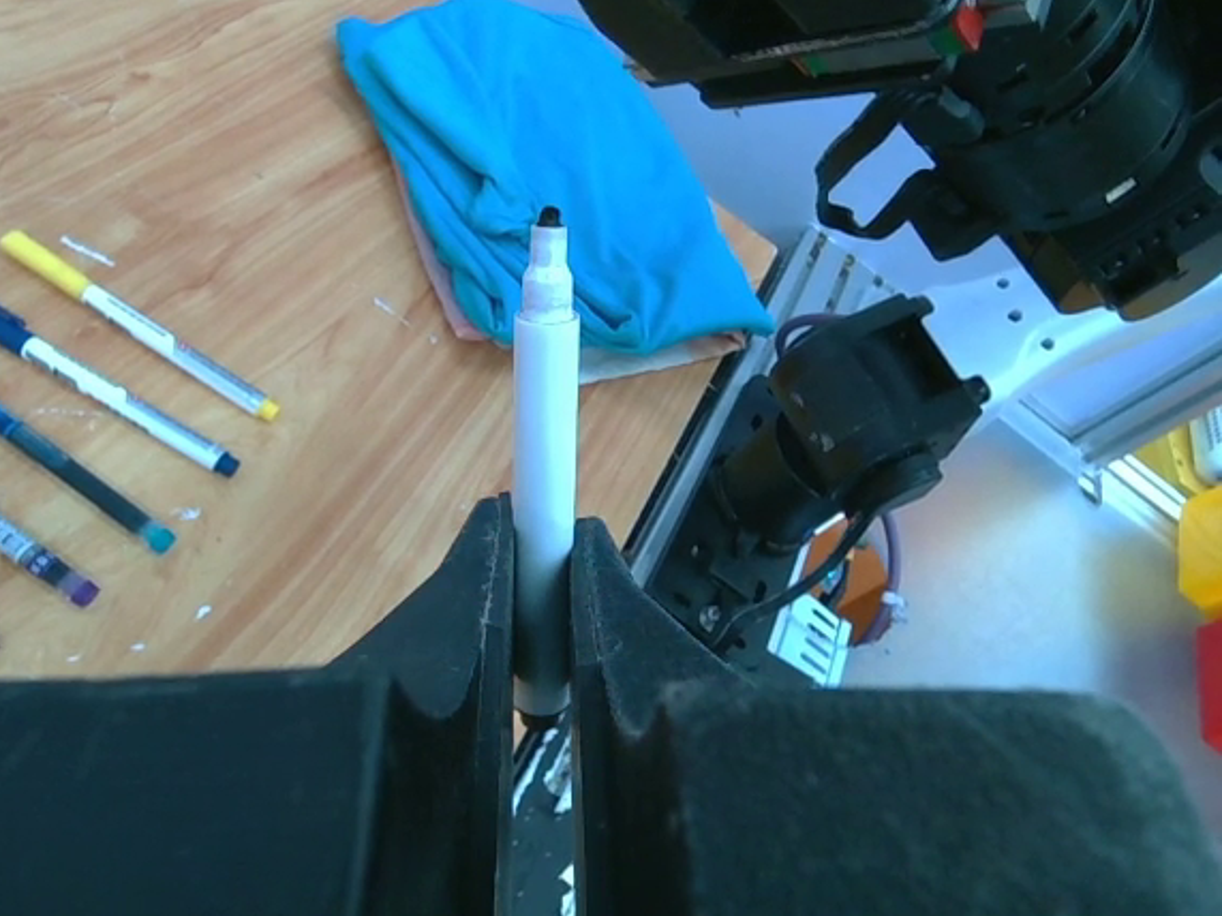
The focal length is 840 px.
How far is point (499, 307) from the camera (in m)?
0.443
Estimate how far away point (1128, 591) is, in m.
0.614
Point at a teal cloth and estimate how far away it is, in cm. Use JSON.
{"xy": [506, 112], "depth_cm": 53.3}
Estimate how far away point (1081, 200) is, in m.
0.203
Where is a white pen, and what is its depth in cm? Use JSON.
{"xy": [544, 326], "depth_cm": 11.1}
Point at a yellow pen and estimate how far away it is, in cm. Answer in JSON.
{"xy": [16, 245], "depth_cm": 36.7}
